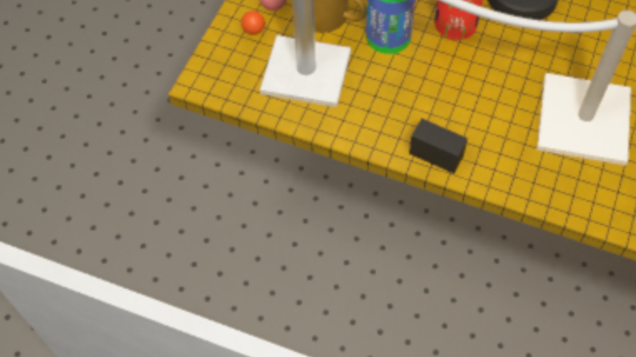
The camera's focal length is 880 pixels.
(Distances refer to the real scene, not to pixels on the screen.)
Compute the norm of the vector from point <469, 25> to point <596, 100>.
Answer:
Around 23 cm.
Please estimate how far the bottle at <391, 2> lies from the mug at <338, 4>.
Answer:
Around 11 cm.
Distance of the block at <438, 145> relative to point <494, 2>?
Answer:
Around 30 cm.
